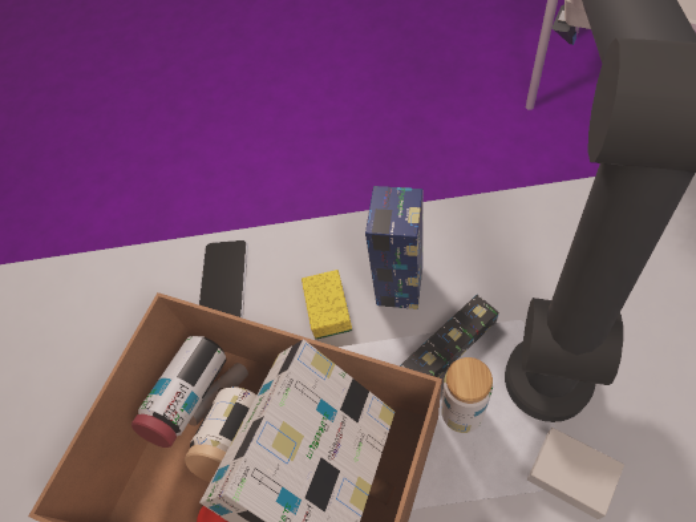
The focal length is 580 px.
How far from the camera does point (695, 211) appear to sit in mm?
962

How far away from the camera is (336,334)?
0.918 meters

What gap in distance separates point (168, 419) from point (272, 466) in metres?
0.189

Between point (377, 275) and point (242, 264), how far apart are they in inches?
10.66

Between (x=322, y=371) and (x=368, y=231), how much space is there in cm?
19.0

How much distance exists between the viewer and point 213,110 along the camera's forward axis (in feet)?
6.888

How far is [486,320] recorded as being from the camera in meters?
0.864

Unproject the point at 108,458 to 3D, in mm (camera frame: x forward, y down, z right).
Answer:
(775, 264, -320)

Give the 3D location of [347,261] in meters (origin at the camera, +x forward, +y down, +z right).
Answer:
(0.989, 0.000, -0.001)

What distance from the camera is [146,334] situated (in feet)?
2.584

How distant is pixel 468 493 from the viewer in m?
0.779

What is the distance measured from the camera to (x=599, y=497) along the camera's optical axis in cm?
72.4

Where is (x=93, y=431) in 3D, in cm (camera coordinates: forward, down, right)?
(73.0, 21.3, -31.9)

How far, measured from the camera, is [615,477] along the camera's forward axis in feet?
2.406

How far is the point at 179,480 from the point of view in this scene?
0.829 metres
